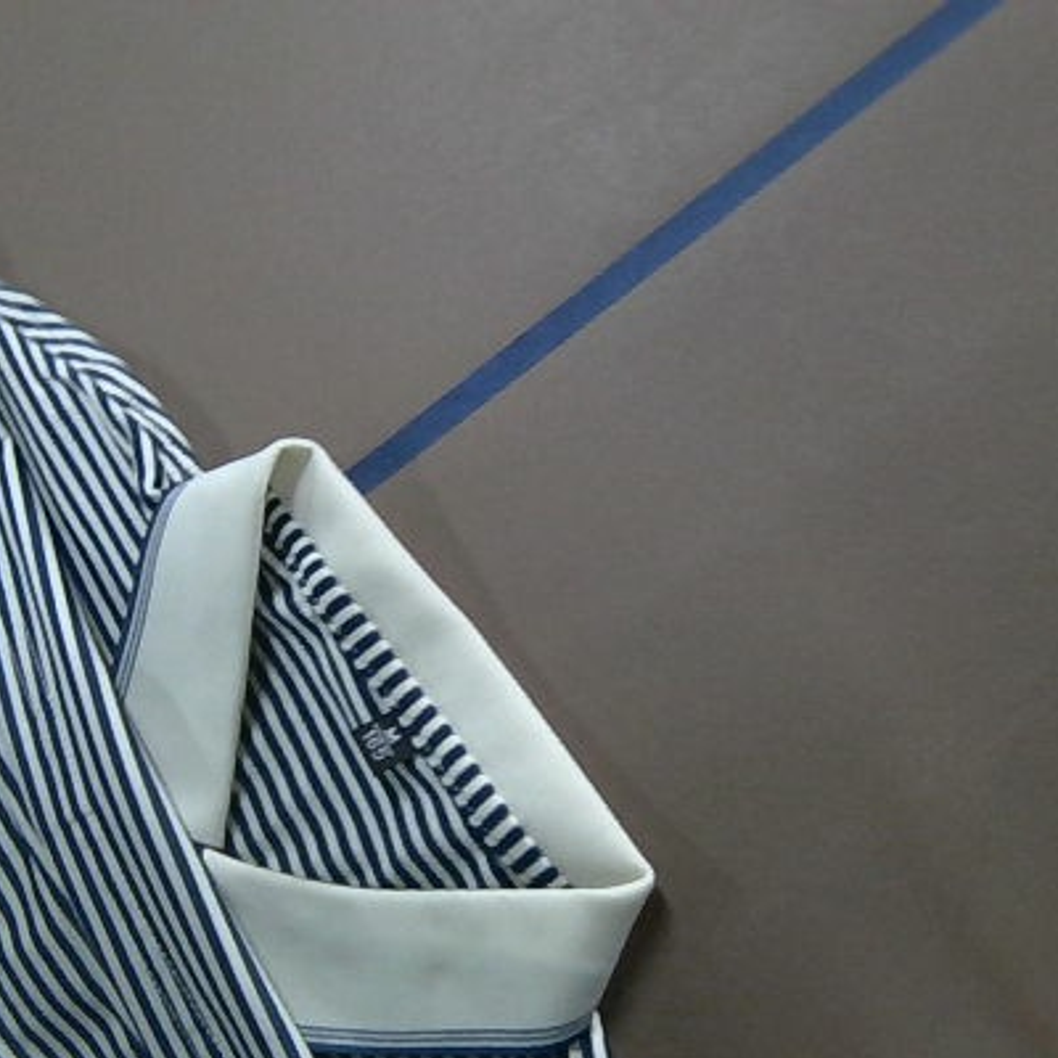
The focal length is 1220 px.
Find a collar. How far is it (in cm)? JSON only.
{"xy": [440, 972], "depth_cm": 30.7}
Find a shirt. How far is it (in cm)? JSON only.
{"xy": [160, 905], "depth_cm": 32.1}
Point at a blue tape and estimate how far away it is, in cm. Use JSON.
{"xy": [612, 292], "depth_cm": 33.5}
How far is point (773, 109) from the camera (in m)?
0.332
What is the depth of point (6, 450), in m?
0.359
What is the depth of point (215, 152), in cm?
37.7
